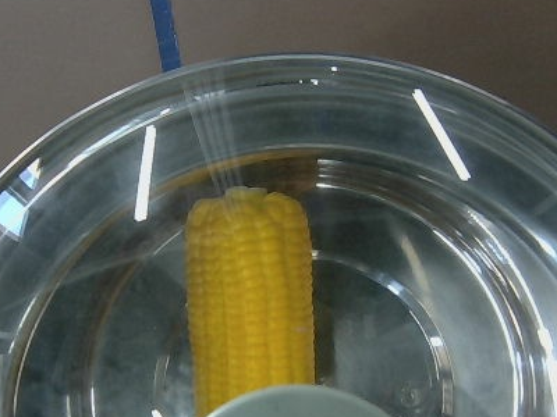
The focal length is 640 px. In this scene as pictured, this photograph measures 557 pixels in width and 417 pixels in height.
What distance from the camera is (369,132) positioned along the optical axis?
20.3 centimetres

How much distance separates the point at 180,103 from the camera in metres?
0.196

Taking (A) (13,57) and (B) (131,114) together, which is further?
(A) (13,57)

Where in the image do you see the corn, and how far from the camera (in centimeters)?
(249, 299), 23.2 centimeters

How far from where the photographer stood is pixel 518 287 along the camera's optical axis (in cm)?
22.3

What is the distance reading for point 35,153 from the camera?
19.3 centimetres

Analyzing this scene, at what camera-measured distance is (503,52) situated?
323mm

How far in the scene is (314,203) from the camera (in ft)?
0.805

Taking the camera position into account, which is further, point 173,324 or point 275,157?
point 173,324

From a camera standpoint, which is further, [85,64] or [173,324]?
[85,64]

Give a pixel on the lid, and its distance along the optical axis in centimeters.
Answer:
(50,341), 22.5 centimeters

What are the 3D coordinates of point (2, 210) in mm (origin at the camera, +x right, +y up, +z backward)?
(-85, -1, -195)

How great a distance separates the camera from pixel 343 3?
326 mm

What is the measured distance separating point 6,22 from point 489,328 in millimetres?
276

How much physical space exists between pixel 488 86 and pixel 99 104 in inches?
8.09

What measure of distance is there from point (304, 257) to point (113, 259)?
0.071 meters

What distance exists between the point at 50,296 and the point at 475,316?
160 mm

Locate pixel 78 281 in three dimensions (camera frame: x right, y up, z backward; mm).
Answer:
(-71, -26, -226)

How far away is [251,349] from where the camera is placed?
0.232 m
